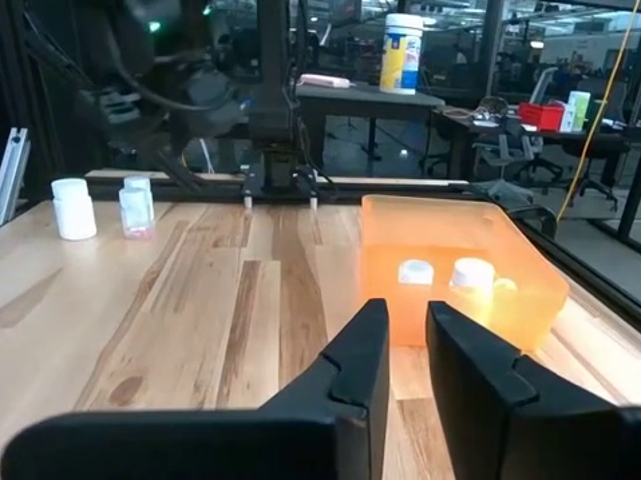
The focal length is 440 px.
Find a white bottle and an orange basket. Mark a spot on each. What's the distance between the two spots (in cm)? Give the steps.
White bottle: pixel (74, 205), depth ≈ 53.3 cm
Orange basket: pixel (422, 233), depth ≈ 61.7 cm
Gap across the image ≈ 44.3 cm
Depth gap = 61.7 − 53.3 = 8.4 cm
Total distance = √(gap across the image² + depth gap²) = √(44.3² + 8.4²) = 45.1 cm
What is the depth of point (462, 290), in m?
0.366
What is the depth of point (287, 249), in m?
0.574
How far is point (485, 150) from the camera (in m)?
2.939
